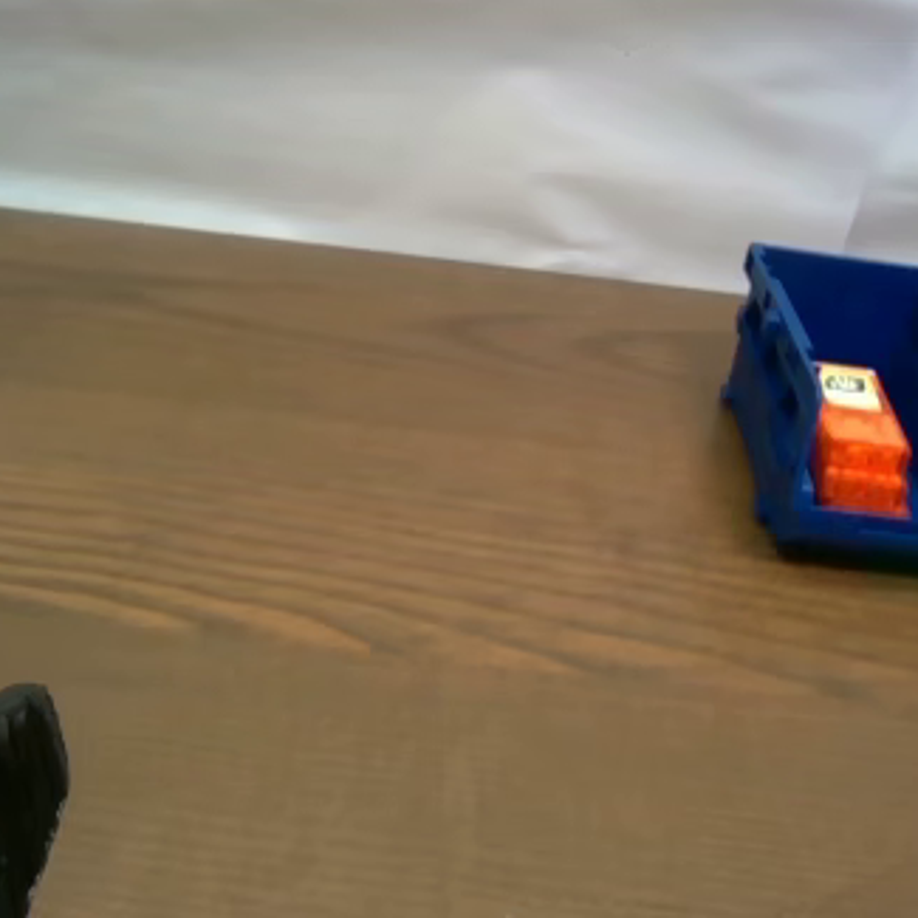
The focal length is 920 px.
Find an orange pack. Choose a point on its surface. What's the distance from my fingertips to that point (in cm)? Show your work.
Where the fingertips would meet: at (488, 751), depth: about 9.6 cm
Orange pack: at (860, 442), depth: about 39.4 cm
Ahead = object depth - fingertip depth = 39.4 - 9.6 = 29.8 cm
Right of the fingertips: about 16.1 cm
Down from the fingertips: about -2.3 cm
Total distance = sqrt(ahead^2 + right^2 + down^2) = sqrt(29.8^2 + 16.1^2 + (-2.3)^2) = 33.9 cm
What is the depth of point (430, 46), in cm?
55.1
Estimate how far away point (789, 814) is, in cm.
28.4
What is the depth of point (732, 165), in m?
0.578
